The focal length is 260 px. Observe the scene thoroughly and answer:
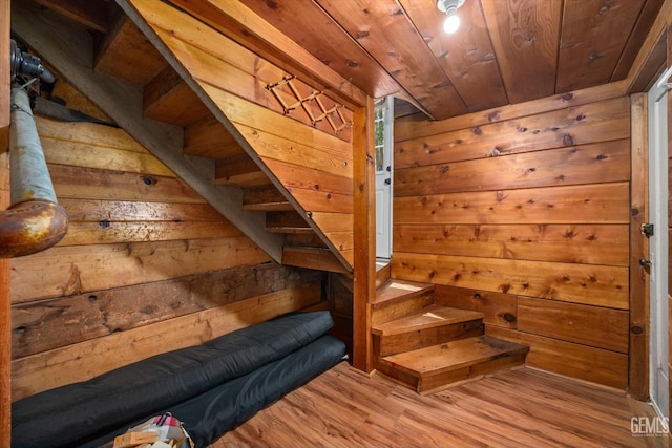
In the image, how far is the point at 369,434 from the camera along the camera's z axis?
1285 mm

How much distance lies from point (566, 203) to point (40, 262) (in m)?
2.93

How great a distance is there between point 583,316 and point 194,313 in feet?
8.23

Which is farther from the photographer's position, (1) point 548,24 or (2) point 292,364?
(2) point 292,364

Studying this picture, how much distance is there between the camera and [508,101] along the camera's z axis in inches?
73.0

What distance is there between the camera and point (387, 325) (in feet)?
5.96

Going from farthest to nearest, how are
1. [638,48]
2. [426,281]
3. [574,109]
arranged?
[426,281], [574,109], [638,48]

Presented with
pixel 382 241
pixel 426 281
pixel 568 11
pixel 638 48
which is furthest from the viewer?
pixel 382 241

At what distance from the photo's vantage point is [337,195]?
160cm

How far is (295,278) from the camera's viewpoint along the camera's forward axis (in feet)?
8.00

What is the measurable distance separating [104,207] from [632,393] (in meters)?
3.12

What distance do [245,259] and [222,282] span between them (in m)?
0.24

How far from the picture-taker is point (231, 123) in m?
1.03

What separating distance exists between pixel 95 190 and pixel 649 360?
3.15m

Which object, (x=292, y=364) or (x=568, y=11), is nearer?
(x=568, y=11)

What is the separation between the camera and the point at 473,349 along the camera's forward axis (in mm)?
1795

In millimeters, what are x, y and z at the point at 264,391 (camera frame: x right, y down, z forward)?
(-402, 939, 1476)

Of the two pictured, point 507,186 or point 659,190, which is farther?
point 507,186

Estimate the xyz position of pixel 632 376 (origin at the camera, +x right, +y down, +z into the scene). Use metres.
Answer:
(1.73, 0.89, 1.54)

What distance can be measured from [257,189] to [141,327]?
3.44ft

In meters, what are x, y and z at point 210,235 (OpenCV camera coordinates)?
(-0.86, 0.08, 1.82)

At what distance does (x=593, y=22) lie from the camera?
1.10m

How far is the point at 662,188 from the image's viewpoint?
141 cm
